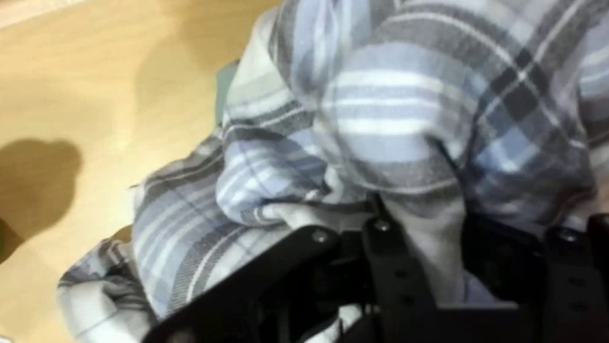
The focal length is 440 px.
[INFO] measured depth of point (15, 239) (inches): 14.9
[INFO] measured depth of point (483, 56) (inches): 4.8
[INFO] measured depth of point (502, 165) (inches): 5.1
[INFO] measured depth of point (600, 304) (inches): 3.3
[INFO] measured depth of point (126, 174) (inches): 14.2
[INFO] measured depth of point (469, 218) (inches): 5.2
